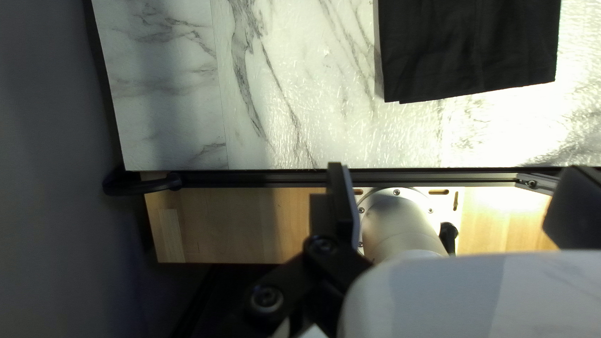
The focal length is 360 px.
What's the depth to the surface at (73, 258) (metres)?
~0.460 metres

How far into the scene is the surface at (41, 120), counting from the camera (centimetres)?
~41.1 centimetres

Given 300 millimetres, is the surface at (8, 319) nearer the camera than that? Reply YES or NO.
NO

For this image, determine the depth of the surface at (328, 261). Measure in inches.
~3.8 inches

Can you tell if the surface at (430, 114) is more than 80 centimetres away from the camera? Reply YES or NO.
NO

